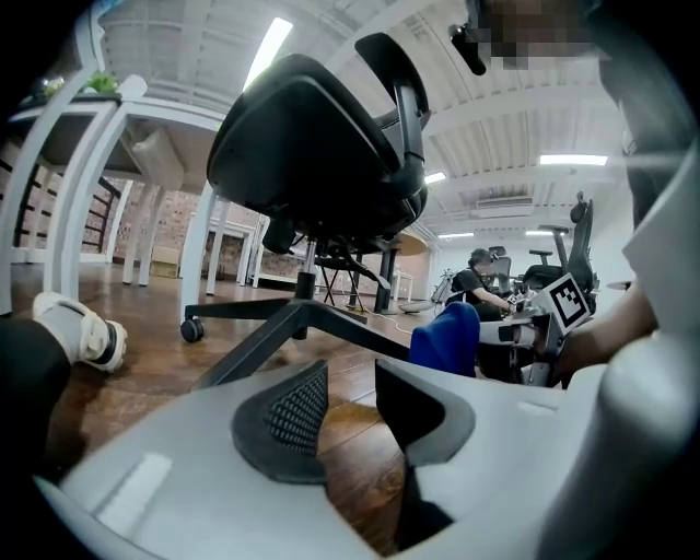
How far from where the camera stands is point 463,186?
10.296 feet

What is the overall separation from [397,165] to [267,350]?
0.39 meters

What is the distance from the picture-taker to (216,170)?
0.855 feet

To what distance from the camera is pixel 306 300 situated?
41.0 centimetres

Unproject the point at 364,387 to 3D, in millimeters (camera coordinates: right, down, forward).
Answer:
(33, 248, 332)

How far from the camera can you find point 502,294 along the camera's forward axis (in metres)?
2.25

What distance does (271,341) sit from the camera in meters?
0.25

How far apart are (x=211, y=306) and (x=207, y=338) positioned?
4.12 inches

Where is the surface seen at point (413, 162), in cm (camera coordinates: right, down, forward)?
(11.5, -21.0, 25.1)

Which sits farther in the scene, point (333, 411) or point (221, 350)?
point (221, 350)

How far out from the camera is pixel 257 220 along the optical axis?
94.22 inches

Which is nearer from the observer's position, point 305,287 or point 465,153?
point 305,287

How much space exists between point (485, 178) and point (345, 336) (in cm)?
456.0

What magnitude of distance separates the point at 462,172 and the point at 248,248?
449.9cm

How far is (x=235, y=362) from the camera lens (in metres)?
0.17

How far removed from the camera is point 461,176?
308.6cm

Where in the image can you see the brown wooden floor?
(361, 466)
